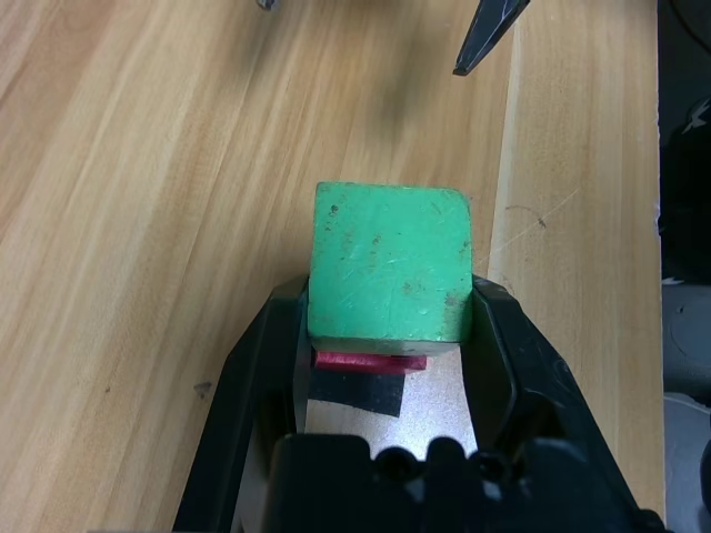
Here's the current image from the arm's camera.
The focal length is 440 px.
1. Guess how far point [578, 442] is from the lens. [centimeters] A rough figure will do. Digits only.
7
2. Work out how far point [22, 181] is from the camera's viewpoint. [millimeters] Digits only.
201
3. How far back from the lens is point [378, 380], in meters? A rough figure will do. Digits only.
0.19
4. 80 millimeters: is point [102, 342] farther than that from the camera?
yes
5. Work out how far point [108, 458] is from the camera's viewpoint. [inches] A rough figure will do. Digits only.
7
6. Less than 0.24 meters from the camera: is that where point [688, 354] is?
no
